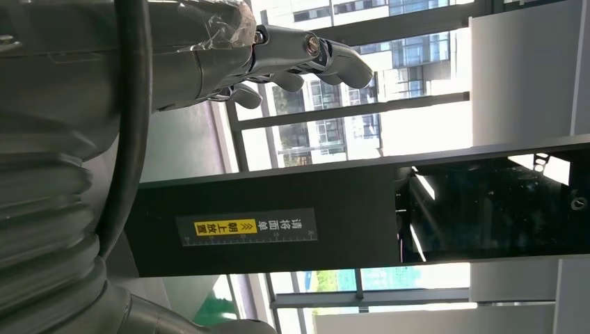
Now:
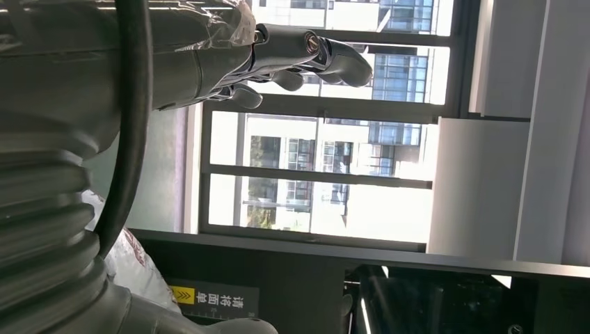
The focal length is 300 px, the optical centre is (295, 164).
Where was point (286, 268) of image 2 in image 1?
[334, 185]
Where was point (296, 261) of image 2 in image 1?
[342, 176]
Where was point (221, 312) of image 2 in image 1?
[283, 235]
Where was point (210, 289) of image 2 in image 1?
[268, 217]
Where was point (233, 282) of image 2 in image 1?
[287, 207]
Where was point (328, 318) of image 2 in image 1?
[383, 223]
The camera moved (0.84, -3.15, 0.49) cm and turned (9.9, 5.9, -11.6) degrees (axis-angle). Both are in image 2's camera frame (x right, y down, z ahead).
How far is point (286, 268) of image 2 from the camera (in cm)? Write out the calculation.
In image 1: (334, 185)
Lens distortion: small
Without the rotation = (334, 185) rotated by (-9.9, -5.9, 11.6) degrees = (293, 242)
Shift in y = 242 - 268 = -26 px
Pixels from centre = 242 - 164 = 78 px
Depth = (focal length * move down - pixels from centre * move ahead) / shift = (300 * (-3.15) - 78 * 0.49) / (-26) = (-945 - 38.22) / (-26) = -983.22 / (-26) = 37.8 cm
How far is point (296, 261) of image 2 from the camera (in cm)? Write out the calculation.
In image 1: (342, 176)
Lens distortion: small
Without the rotation = (342, 176) rotated by (-9.9, -5.9, 11.6) degrees = (303, 234)
Shift in y = 234 - 261 = -27 px
Pixels from centre = 234 - 164 = 70 px
Depth = (focal length * move down - pixels from centre * move ahead) / shift = (300 * (-3.15) - 70 * 0.49) / (-27) = (-945 - 34.3) / (-27) = -979.3 / (-27) = 36.3 cm
